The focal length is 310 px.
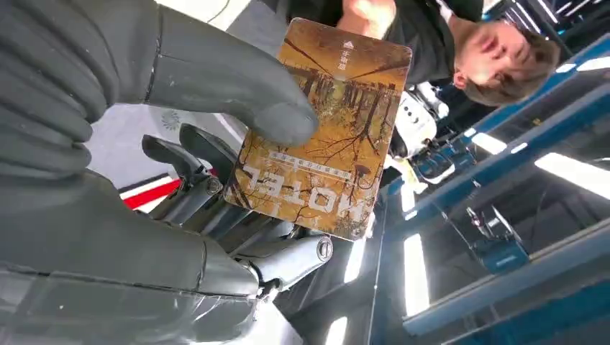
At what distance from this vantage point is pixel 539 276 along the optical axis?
6.376 feet

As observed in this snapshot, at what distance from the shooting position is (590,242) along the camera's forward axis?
5.965ft

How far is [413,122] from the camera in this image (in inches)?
73.79

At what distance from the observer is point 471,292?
2.09m

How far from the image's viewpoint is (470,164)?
12.094 ft

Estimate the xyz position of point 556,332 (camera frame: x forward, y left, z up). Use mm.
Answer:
(1739, -1415, -890)

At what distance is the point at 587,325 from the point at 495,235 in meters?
0.61

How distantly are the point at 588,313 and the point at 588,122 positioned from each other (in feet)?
7.80

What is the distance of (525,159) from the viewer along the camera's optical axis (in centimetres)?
341.1

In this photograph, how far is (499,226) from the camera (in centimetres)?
188.5

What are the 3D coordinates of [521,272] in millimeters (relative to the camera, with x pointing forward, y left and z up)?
(1970, -1379, -627)

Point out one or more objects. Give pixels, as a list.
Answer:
- card (324,129)

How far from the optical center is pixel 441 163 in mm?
2039

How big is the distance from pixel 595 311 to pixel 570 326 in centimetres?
14.9
